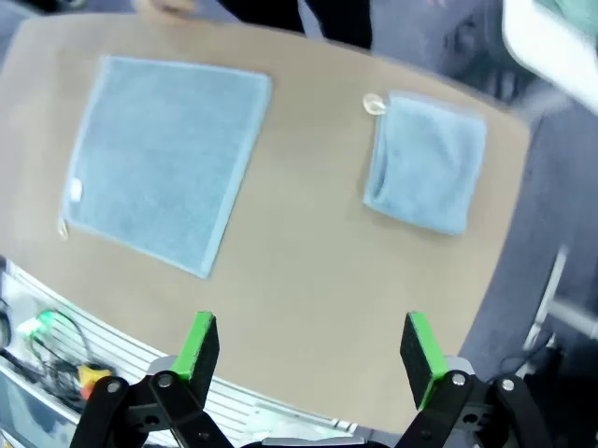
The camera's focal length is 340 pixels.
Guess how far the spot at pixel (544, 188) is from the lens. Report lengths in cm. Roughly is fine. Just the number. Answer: 134
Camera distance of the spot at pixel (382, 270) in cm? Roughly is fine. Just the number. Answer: 52
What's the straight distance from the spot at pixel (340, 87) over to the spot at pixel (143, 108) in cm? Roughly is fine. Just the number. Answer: 34
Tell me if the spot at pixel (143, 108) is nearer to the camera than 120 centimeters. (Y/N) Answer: Y
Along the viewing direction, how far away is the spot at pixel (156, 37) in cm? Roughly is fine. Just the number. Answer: 51
